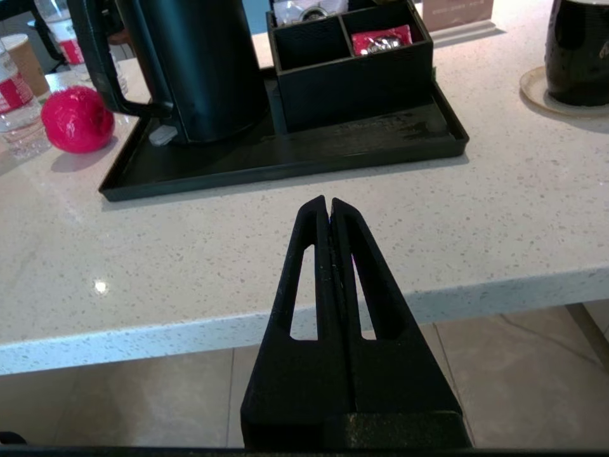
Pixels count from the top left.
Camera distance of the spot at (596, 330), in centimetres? Approximately 111.3 cm.
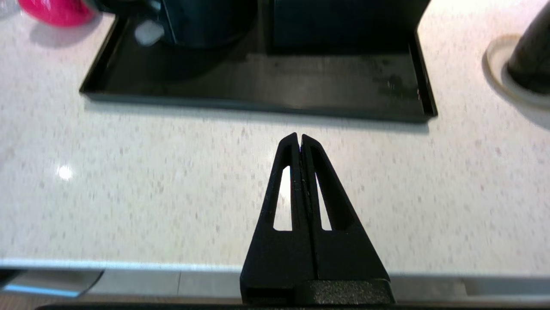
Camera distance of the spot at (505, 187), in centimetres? Approximately 26.3 cm.
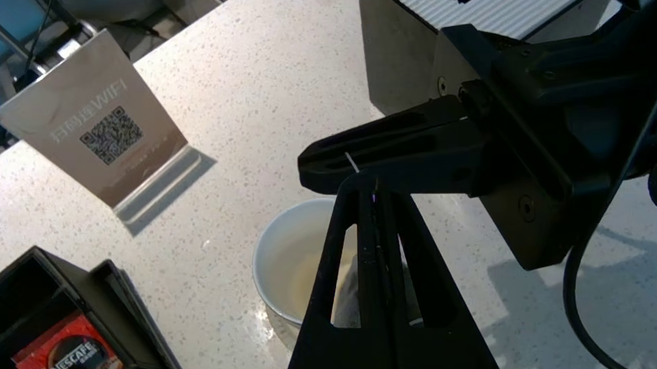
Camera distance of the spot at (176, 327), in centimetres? Approximately 38.5 cm.
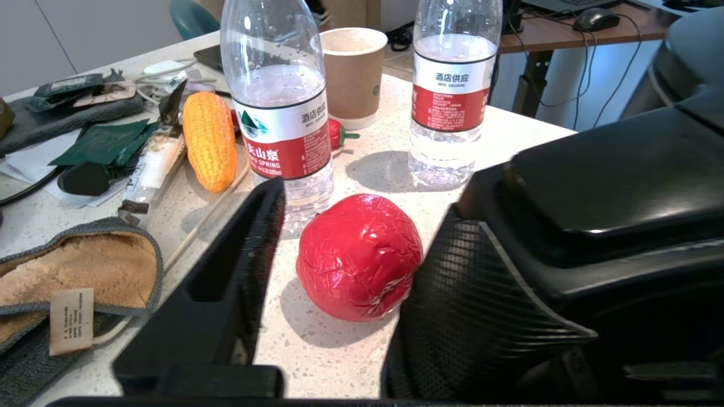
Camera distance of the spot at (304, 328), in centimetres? Approximately 24.3 cm.
